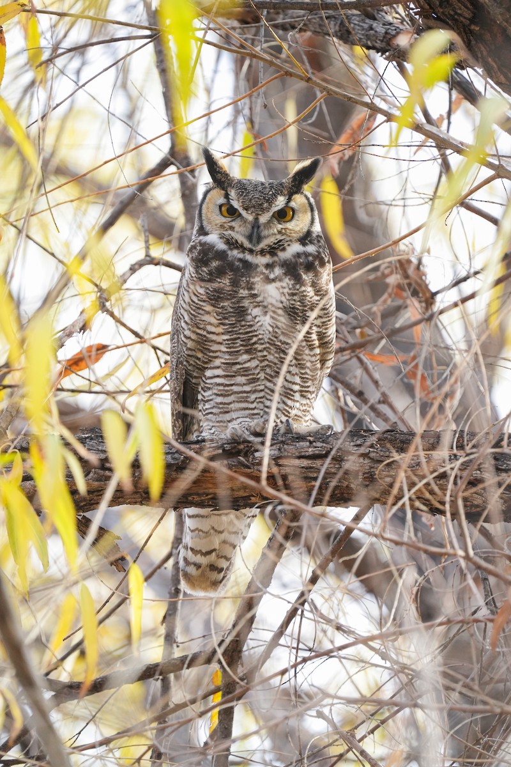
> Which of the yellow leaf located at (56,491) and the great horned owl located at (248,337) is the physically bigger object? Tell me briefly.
The great horned owl, in real size.
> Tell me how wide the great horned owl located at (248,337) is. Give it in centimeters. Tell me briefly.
Probably around 19.3 cm.
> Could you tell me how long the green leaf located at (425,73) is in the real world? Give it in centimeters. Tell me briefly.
I'd guess 9.6 cm.
